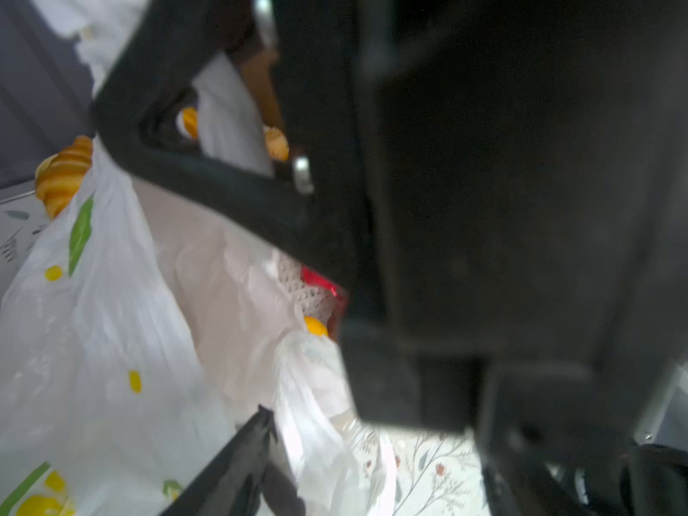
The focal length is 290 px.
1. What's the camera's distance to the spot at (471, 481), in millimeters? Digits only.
341
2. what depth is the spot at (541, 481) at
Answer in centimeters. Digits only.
5.9
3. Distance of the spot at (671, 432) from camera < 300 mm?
no
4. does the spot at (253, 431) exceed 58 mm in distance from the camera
yes
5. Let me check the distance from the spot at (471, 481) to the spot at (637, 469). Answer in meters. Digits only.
0.170
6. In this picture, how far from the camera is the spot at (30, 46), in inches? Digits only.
14.8
